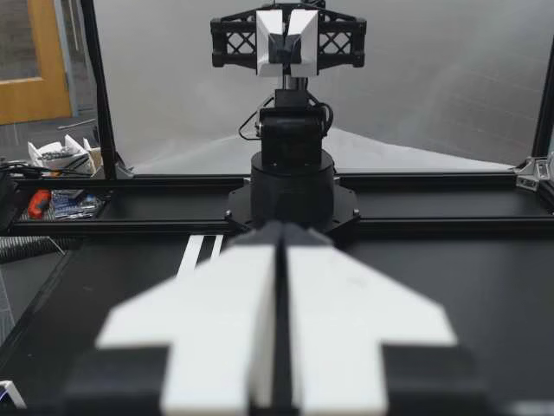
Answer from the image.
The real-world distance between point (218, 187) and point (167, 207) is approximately 101 mm.
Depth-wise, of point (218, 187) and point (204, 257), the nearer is point (204, 257).
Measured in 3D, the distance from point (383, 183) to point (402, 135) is 182 mm.
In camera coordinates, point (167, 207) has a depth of 842 mm.
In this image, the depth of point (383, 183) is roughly 897 mm.
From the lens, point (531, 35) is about 943 mm away.
